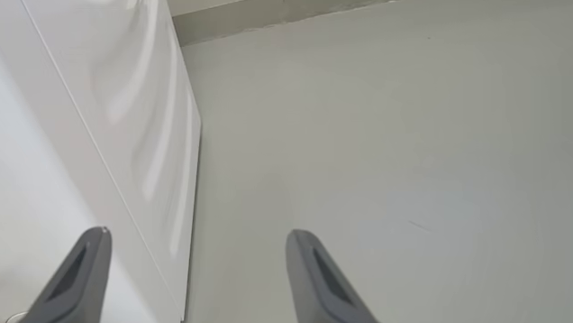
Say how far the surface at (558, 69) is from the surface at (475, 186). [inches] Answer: About 10.7 in apart.
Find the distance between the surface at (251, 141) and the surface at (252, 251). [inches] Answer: It's about 8.2 in.
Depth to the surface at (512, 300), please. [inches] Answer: Approximately 17.6 in.
